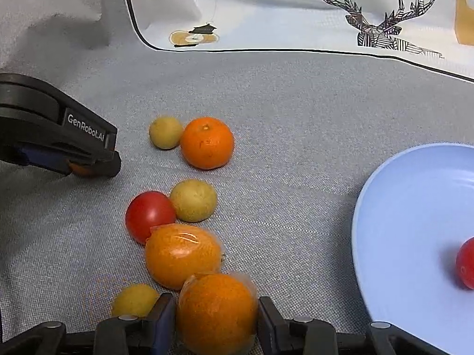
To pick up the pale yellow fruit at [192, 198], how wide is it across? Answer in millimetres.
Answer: 27 mm
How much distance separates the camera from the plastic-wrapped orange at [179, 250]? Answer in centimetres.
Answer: 17.3 cm
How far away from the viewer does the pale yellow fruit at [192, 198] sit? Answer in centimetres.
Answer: 20.8 cm
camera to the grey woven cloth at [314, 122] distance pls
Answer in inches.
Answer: 10.7 in
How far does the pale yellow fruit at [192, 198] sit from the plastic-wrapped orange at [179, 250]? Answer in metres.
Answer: 0.045 m
